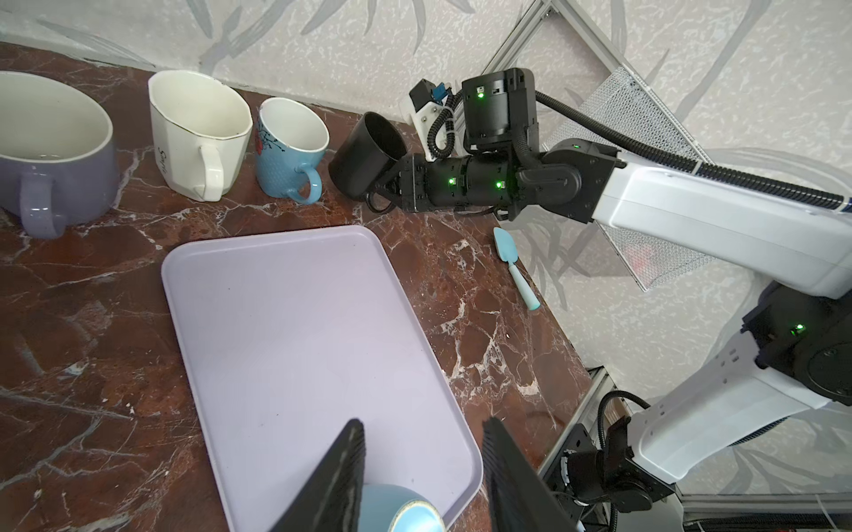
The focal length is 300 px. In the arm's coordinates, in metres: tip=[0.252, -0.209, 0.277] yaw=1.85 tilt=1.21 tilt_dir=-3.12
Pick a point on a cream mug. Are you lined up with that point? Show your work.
Cream mug: pixel (199, 111)
Where the gripper would land if it went straight down: (256, 492)
Error right in the image ≈ -0.169 m
Error up in the image ≈ 0.308 m
Image right, in the arm's axes = (cos(yaw), sin(yaw)) = (cos(1.85), sin(1.85)) = (-0.276, 0.961)
Image up, in the arm's axes = (-sin(yaw), cos(yaw)) = (-0.961, -0.276)
Move = error right × image right + error up × image up = -0.169 × (-0.276, 0.961) + 0.308 × (-0.961, -0.276) = (-0.249, -0.247) m
New position = tip + move = (0.252, -0.209) + (-0.249, -0.247) = (0.003, -0.456) m
Distance to move = √((-0.249)² + (-0.247)²) = 0.351 m
Lined up (within 0.02 m)? 0.351 ≥ 0.02, so no
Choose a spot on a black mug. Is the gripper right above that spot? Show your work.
Black mug: pixel (371, 150)
Where the gripper would land if it went straight down: (256, 492)
Error right in the image ≈ 0.013 m
Error up in the image ≈ 0.346 m
Image right, in the arm's axes = (cos(yaw), sin(yaw)) = (cos(1.85), sin(1.85)) = (-0.276, 0.961)
Image up, in the arm's axes = (-sin(yaw), cos(yaw)) = (-0.961, -0.276)
Move = error right × image right + error up × image up = 0.013 × (-0.276, 0.961) + 0.346 × (-0.961, -0.276) = (-0.336, -0.083) m
New position = tip + move = (0.252, -0.209) + (-0.336, -0.083) = (-0.084, -0.292) m
Distance to move = √((-0.336)² + (-0.083)²) = 0.346 m
Lined up (within 0.02 m)? 0.346 ≥ 0.02, so no
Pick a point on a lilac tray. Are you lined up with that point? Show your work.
Lilac tray: pixel (306, 350)
Where the gripper would land if it went straight down: (256, 492)
Error right in the image ≈ 0.015 m
Error up in the image ≈ 0.128 m
Image right, in the arm's axes = (cos(yaw), sin(yaw)) = (cos(1.85), sin(1.85)) = (-0.276, 0.961)
Image up, in the arm's axes = (-sin(yaw), cos(yaw)) = (-0.961, -0.276)
Move = error right × image right + error up × image up = 0.015 × (-0.276, 0.961) + 0.128 × (-0.961, -0.276) = (-0.127, -0.021) m
New position = tip + move = (0.252, -0.209) + (-0.127, -0.021) = (0.125, -0.230) m
Distance to move = √((-0.127)² + (-0.021)²) = 0.129 m
Lined up (within 0.02 m)? 0.129 ≥ 0.02, so no
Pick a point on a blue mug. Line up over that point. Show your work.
Blue mug: pixel (291, 134)
Where the gripper would land if it went straight down: (256, 492)
Error right in the image ≈ -0.083 m (measured parallel to the ground, though from here the point appears right of the landing spot)
Error up in the image ≈ 0.362 m
Image right, in the arm's axes = (cos(yaw), sin(yaw)) = (cos(1.85), sin(1.85)) = (-0.276, 0.961)
Image up, in the arm's axes = (-sin(yaw), cos(yaw)) = (-0.961, -0.276)
Move = error right × image right + error up × image up = -0.083 × (-0.276, 0.961) + 0.362 × (-0.961, -0.276) = (-0.325, -0.180) m
New position = tip + move = (0.252, -0.209) + (-0.325, -0.180) = (-0.073, -0.389) m
Distance to move = √((-0.325)² + (-0.180)²) = 0.372 m
Lined up before moving (within 0.02 m)? 0.372 ≥ 0.02, so no
